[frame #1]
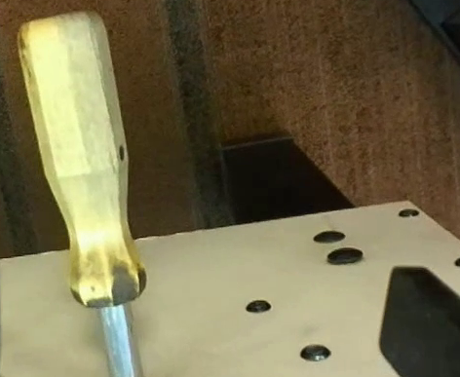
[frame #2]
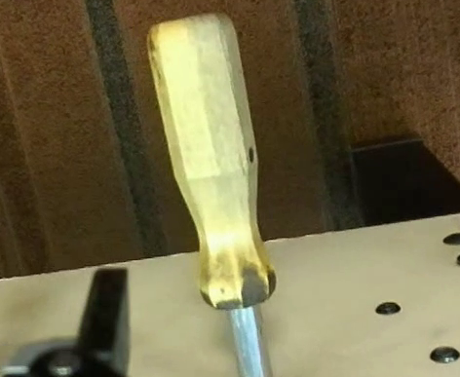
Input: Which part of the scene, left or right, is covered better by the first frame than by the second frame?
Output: right
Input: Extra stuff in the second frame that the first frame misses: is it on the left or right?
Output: left
